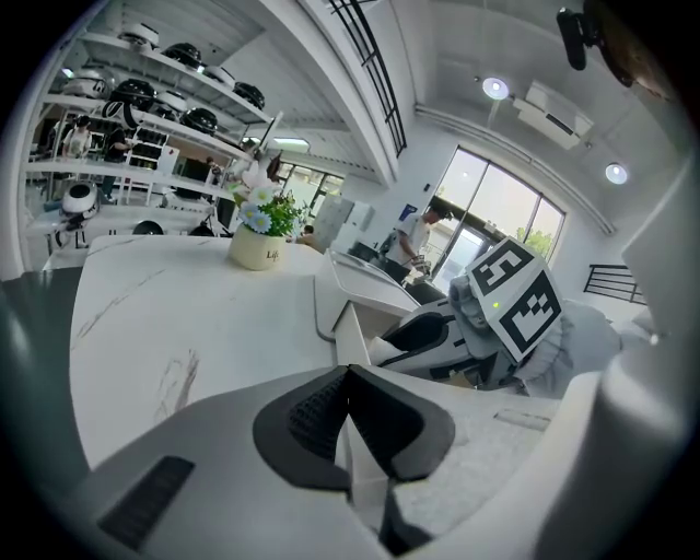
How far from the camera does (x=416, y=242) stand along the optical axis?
5.765ft

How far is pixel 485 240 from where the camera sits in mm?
3255

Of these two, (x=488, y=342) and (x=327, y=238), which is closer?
(x=488, y=342)

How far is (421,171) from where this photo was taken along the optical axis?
3.411 meters

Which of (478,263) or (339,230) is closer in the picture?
(478,263)

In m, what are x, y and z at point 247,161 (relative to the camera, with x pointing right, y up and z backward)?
(-0.958, 1.146, -1.226)

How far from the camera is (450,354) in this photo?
0.121 meters

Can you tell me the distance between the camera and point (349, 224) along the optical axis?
12.552 feet

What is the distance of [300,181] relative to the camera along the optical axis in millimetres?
4791

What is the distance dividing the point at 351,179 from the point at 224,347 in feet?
15.754

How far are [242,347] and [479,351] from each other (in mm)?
224

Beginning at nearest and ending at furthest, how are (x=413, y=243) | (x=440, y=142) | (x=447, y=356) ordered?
1. (x=447, y=356)
2. (x=413, y=243)
3. (x=440, y=142)

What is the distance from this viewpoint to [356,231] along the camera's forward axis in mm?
3798

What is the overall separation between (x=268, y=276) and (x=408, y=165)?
458.2 cm

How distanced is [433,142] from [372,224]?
8.954ft

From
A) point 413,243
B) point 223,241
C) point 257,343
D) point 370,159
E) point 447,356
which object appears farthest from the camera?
point 370,159

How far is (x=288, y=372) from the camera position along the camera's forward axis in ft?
0.519

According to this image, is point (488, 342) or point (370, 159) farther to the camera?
point (370, 159)

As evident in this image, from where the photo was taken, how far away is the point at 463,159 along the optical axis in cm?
311.0

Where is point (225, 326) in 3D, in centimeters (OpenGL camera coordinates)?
(-14.5, -5.3, -16.7)

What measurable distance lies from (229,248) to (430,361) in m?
0.392

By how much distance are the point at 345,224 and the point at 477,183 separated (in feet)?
11.412

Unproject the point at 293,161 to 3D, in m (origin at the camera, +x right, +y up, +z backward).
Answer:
(-1.854, 4.074, -4.729)
